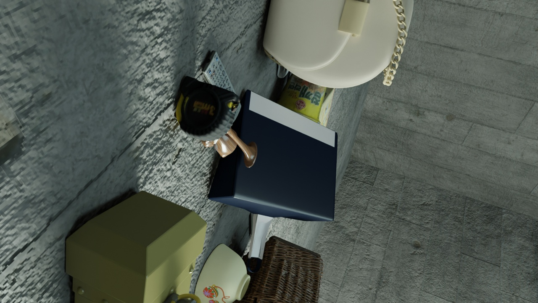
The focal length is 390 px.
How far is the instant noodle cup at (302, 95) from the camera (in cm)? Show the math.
Edges: (282, 89), (321, 106)
Actual size across the view ≈ 8.3 cm
Size in the image = √((321 - 282)² + (106 - 89)²) = 43 px
Depth = focal length · actual size / size in the image = 390 · 8.3 / 43 = 75.3 cm
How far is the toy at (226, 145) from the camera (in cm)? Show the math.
Edges: (205, 141), (249, 167)
Actual size across the view ≈ 7.1 cm
Size in the image = √((249 - 205)² + (167 - 141)²) = 51 px
Depth = focal length · actual size / size in the image = 390 · 7.1 / 51 = 54.3 cm
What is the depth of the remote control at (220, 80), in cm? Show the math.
Edges: (207, 56), (236, 117)
Actual size across the view ≈ 9.1 cm
Size in the image = √((236 - 207)² + (117 - 56)²) = 68 px
Depth = focal length · actual size / size in the image = 390 · 9.1 / 68 = 52.2 cm
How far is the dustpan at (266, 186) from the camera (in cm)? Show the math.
Edges: (253, 92), (253, 272)
Actual size across the view ≈ 30.9 cm
Size in the image = 272 - 92 = 180 px
Depth = focal length · actual size / size in the image = 390 · 30.9 / 180 = 67.0 cm
